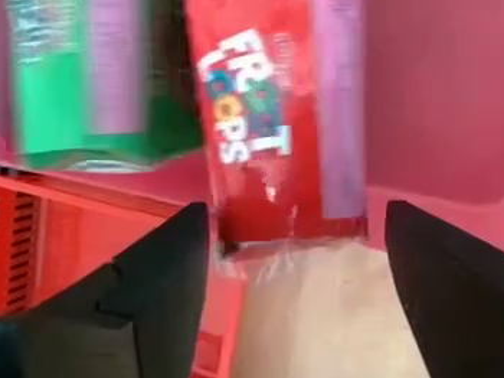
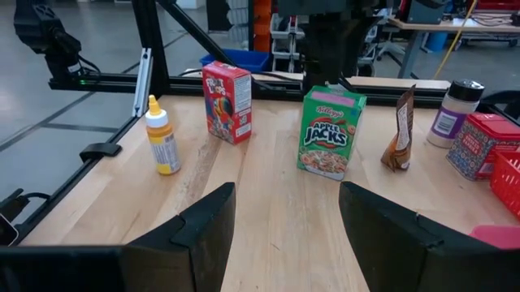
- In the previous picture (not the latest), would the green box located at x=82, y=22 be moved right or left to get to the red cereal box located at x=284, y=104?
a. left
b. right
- b
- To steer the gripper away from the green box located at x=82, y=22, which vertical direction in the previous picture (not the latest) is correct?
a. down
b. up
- a
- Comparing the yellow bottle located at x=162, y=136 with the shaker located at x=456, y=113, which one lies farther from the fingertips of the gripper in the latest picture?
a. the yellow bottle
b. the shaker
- b
